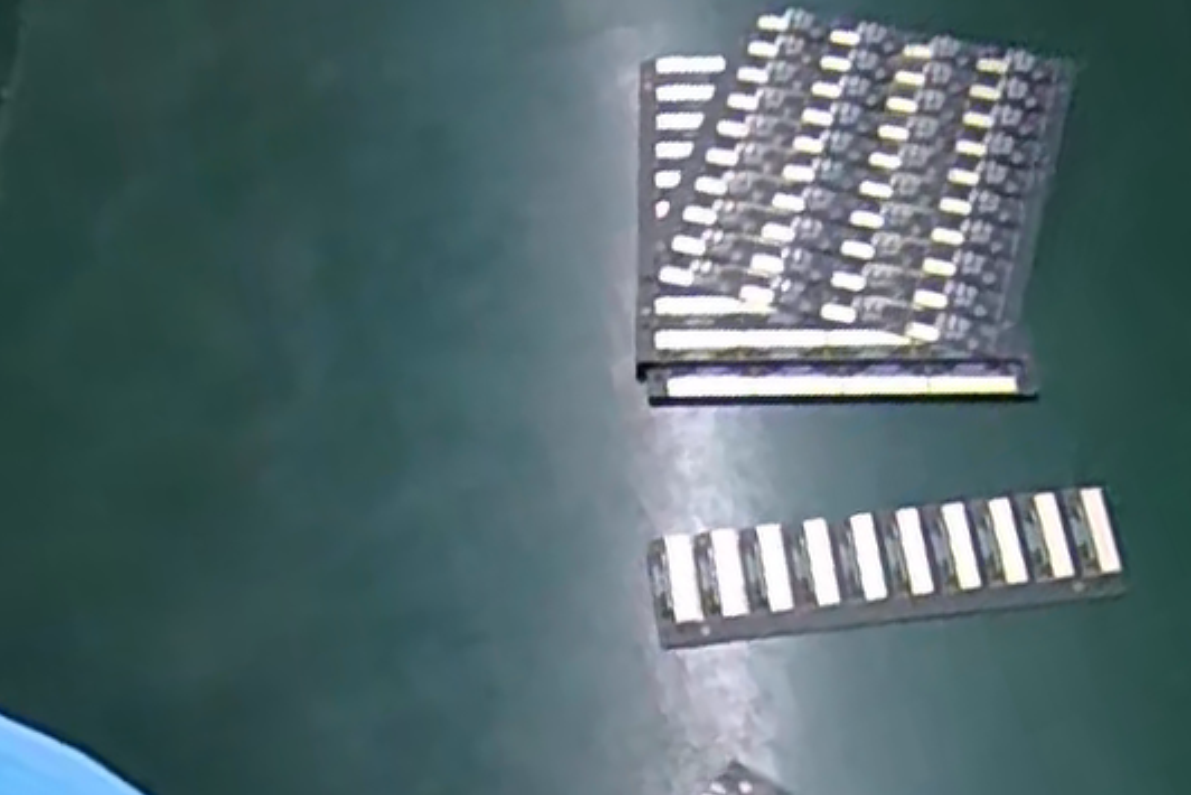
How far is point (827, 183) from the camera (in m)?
0.365
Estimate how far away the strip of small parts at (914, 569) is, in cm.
31.7
